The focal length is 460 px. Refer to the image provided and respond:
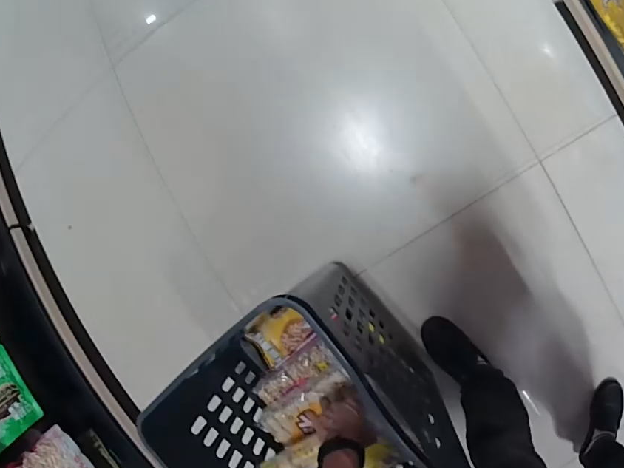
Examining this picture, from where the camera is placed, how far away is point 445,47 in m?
0.937

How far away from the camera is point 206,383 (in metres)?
0.846

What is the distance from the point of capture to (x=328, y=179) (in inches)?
40.84

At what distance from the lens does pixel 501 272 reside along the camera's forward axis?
0.977 meters

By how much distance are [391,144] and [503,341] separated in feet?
1.770

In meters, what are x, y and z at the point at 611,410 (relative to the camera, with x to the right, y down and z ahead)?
(0.750, 0.492, 0.943)

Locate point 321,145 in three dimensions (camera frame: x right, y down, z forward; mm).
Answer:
(17, -200, 1031)

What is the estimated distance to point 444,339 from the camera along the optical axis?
1007mm

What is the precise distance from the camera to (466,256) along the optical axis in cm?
99.3

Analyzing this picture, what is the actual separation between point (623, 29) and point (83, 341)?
4.810ft

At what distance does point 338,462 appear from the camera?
20.45 inches

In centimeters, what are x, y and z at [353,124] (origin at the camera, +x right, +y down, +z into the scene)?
(8.7, -24.4, 100.4)

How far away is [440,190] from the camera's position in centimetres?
97.0

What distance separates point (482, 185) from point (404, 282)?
0.284 m

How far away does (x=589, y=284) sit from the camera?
0.948m
